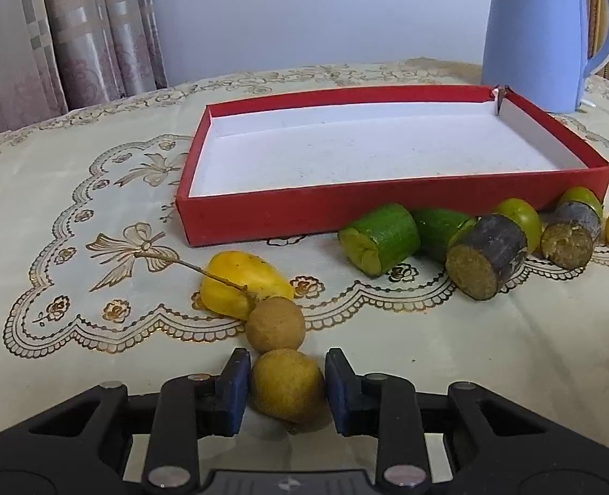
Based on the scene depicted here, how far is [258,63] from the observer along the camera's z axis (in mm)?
1168

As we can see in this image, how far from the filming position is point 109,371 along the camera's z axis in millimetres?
173

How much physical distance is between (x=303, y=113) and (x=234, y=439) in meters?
0.317

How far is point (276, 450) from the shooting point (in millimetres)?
140

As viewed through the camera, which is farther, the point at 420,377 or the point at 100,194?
the point at 100,194

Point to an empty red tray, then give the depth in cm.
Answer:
[381, 145], 34.3 cm

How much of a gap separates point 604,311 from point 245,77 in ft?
1.790

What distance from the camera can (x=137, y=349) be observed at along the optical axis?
0.602 feet

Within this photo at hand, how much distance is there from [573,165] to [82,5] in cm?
96.4

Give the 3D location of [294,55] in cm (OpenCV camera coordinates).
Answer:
(-2.7, -58.9, 113.2)

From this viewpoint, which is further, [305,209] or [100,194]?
[100,194]

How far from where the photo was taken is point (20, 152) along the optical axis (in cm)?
43.4

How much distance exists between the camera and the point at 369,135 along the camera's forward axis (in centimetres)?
36.0

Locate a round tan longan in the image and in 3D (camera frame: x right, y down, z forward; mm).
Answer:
(287, 392), at (-6, 51, 134)

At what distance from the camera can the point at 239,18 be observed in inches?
42.79

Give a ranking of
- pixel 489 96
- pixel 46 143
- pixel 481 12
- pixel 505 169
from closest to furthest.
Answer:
1. pixel 505 169
2. pixel 489 96
3. pixel 46 143
4. pixel 481 12

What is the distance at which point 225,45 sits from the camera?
1.150 meters

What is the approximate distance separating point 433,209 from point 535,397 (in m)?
0.119

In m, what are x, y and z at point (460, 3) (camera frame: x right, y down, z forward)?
(0.443, -0.688, 0.920)
